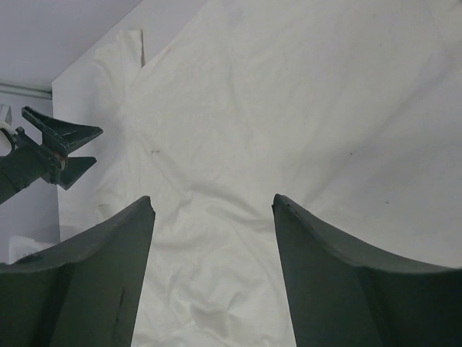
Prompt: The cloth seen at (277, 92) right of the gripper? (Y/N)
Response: Y

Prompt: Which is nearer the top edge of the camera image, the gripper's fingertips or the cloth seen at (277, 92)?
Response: the cloth seen at (277, 92)

